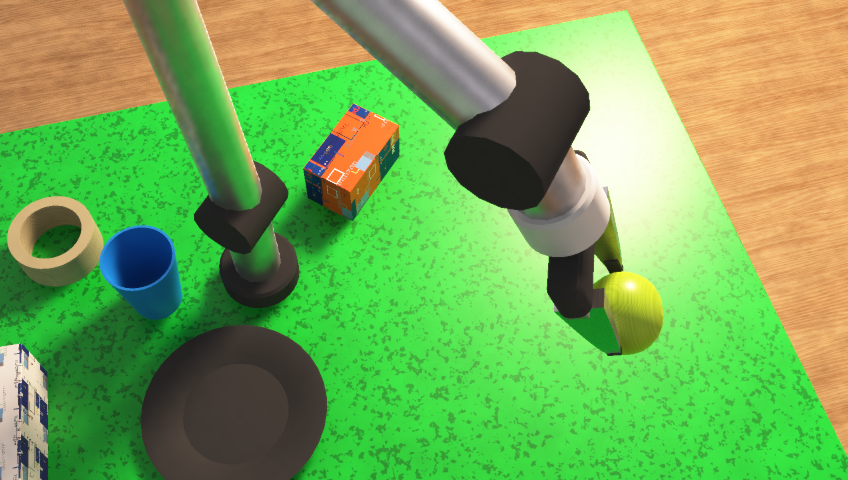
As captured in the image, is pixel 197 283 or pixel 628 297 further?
pixel 197 283

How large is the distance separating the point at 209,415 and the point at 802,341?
4.303ft

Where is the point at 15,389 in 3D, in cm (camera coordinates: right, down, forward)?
(-44.3, 16.2, 103.5)

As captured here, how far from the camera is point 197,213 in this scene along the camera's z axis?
1.033 meters

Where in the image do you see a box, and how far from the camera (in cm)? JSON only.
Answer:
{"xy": [352, 161], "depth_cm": 120.9}

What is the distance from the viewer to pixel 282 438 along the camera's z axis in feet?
3.607

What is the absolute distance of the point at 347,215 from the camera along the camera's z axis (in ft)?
4.080

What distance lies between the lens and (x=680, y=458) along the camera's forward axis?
110.1cm

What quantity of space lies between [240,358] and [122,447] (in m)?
0.166

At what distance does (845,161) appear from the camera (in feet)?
7.079

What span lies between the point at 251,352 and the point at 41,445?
0.832 ft

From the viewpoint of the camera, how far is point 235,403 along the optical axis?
3.676 ft

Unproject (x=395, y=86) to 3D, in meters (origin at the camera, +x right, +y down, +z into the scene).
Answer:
(-0.041, -0.219, 1.361)

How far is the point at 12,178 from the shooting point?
1.273 m

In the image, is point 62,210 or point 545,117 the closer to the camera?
point 545,117

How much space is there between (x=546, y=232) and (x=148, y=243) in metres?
0.618

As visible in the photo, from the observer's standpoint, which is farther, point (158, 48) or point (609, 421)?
point (609, 421)

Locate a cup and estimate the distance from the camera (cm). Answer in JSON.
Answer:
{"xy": [143, 267], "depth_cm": 117.7}

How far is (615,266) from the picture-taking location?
0.861 m
